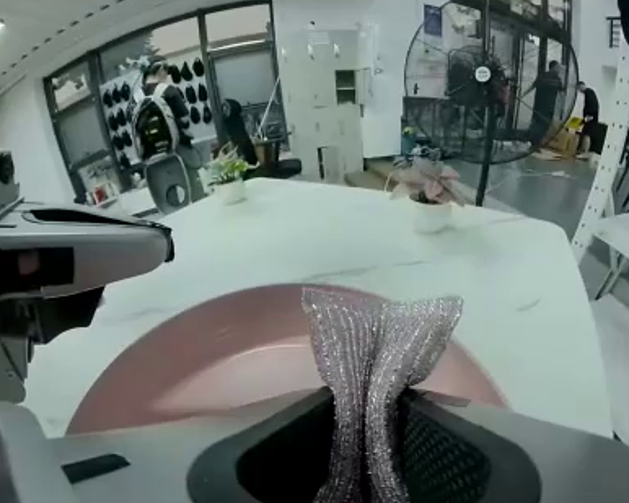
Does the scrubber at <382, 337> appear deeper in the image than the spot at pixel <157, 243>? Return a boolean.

false

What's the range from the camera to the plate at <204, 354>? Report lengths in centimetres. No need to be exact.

approximately 17 cm

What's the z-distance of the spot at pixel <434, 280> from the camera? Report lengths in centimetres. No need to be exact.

approximately 22 cm

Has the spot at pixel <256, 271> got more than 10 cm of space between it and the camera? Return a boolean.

true

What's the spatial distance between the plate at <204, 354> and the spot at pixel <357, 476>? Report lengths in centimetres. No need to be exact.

approximately 14 cm

